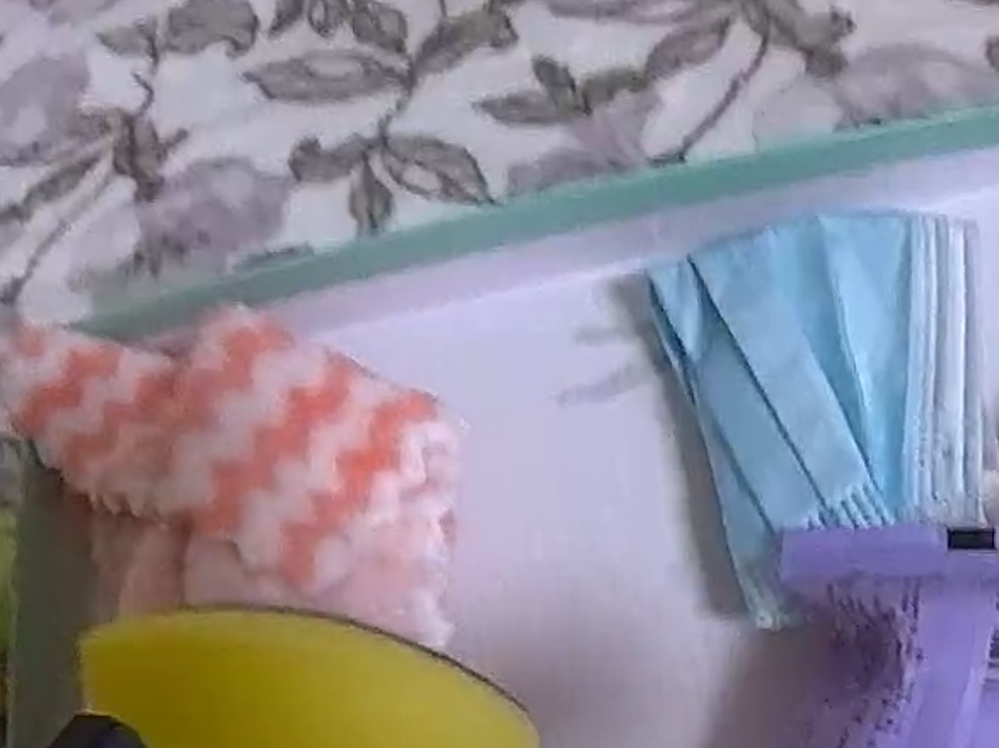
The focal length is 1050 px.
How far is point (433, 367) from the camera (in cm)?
26.9
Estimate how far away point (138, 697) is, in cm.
15.9
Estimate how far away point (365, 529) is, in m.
0.204
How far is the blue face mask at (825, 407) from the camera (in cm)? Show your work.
True size ≈ 6.3 cm
Edges: (705, 447), (977, 359)
Apparent size = √((977 − 705)² + (447 − 359)²) = 286 px
Distance = focal length × true size / apparent size = 1050 × 6.3 / 286 = 23.1 cm
